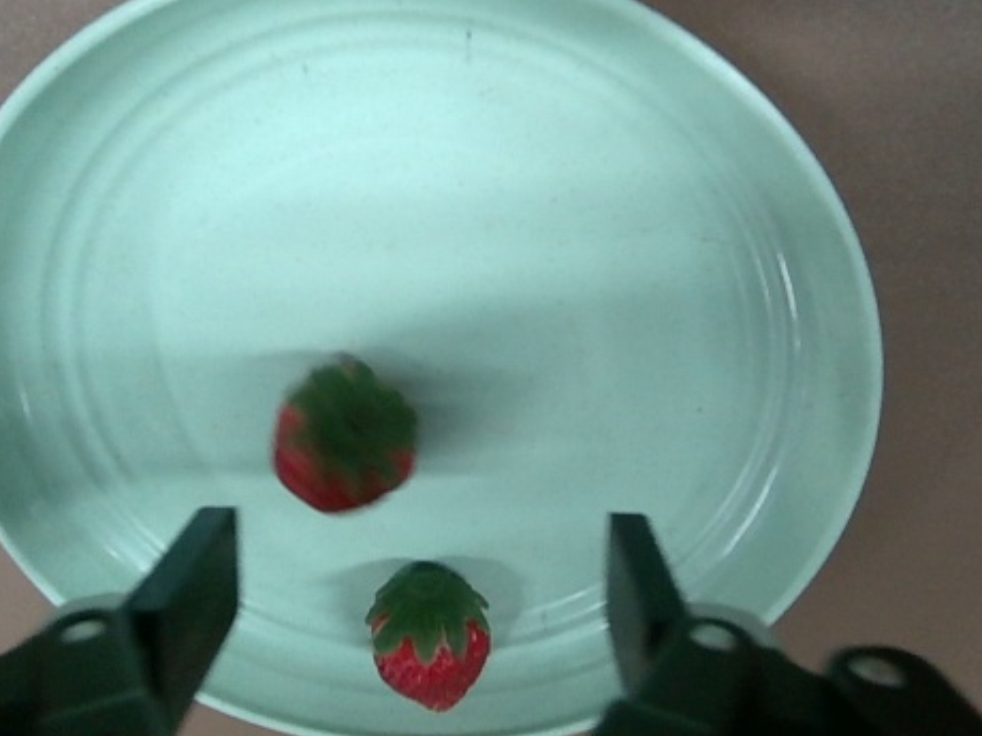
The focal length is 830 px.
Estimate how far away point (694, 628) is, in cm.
11.3
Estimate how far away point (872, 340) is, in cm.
16.1
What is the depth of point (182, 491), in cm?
20.8
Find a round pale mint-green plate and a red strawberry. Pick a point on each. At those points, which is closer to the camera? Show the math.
Round pale mint-green plate: at (447, 163), depth ≈ 17.5 cm
Red strawberry: at (432, 632), depth ≈ 20.1 cm
Comparison: 17.5 < 20.1
Closer to the camera: round pale mint-green plate
